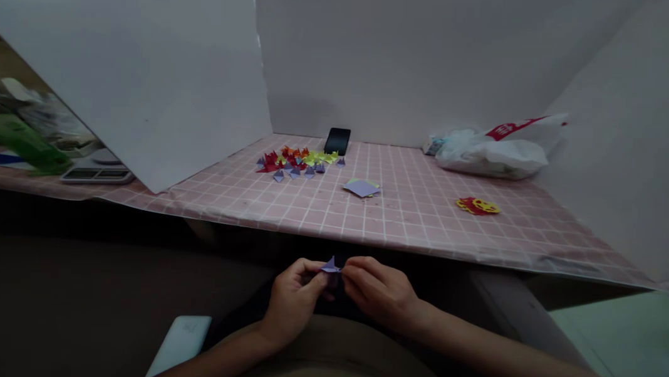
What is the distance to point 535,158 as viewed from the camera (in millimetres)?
561

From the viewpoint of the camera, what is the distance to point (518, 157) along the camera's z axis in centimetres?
56.3

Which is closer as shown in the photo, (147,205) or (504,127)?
(147,205)

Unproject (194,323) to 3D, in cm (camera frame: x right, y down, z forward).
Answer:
(-29.1, 37.0, 34.1)

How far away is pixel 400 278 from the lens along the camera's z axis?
21.5 cm

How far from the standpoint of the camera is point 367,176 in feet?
1.885

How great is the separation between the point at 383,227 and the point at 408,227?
0.168 ft

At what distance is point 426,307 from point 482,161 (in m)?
0.581

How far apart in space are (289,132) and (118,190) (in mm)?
662

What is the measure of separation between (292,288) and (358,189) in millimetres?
333

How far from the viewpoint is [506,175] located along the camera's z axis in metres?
0.645

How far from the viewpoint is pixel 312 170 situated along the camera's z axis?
56.4 cm

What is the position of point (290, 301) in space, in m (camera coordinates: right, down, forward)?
(-0.052, 0.177, 0.208)

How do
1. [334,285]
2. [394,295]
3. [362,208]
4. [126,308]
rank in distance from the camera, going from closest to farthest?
[394,295], [334,285], [362,208], [126,308]

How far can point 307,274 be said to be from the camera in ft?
0.867

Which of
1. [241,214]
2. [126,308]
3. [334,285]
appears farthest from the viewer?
[126,308]

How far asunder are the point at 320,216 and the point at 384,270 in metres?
0.202

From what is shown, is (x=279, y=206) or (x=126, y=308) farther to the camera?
(x=126, y=308)

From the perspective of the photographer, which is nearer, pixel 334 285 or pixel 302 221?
pixel 334 285

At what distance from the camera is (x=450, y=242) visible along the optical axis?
14.29 inches

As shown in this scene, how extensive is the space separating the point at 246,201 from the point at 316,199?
0.510 ft

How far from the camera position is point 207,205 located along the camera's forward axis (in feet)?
1.276

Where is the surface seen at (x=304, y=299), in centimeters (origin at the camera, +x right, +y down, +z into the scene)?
(-3.6, 17.6, 21.0)
